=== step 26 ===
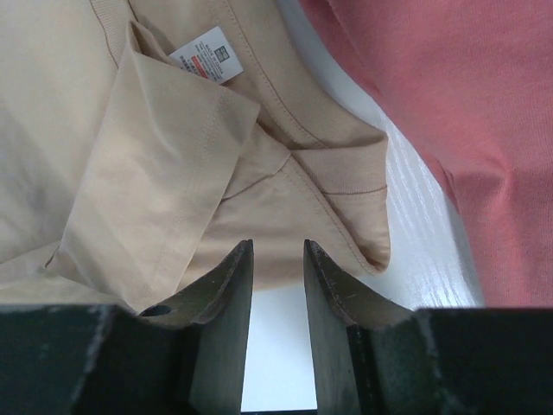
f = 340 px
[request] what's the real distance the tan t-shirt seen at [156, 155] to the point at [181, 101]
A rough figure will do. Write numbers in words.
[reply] four centimetres
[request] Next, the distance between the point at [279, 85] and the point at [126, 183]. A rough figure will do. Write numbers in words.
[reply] twelve centimetres
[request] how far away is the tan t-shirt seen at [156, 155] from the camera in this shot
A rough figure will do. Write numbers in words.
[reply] twenty centimetres
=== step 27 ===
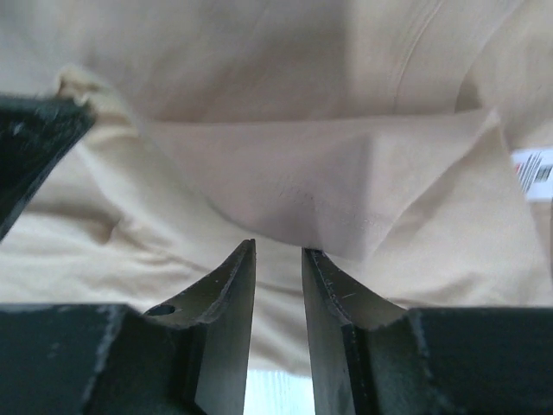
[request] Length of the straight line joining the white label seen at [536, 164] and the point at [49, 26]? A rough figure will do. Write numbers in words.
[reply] twenty-four centimetres
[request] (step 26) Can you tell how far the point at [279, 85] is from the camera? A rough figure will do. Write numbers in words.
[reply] seventeen centimetres
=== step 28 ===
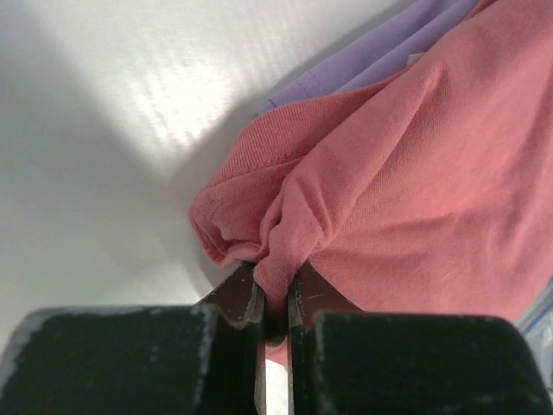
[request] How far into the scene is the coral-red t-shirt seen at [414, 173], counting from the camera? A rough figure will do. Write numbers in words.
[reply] seventeen centimetres
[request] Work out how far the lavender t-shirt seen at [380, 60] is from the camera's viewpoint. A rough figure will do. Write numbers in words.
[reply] sixteen centimetres
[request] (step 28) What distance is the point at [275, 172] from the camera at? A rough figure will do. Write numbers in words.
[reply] fifteen centimetres
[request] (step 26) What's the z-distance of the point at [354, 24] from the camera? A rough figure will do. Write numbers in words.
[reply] eleven centimetres
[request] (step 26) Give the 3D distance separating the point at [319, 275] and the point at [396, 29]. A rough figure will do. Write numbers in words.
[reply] eight centimetres
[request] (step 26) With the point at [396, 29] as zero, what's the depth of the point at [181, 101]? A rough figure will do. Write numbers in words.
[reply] seven centimetres
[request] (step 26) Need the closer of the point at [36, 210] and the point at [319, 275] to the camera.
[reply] the point at [319, 275]
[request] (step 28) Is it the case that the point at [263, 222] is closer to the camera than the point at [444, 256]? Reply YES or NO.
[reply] YES
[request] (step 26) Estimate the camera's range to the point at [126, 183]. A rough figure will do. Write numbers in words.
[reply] twenty-two centimetres
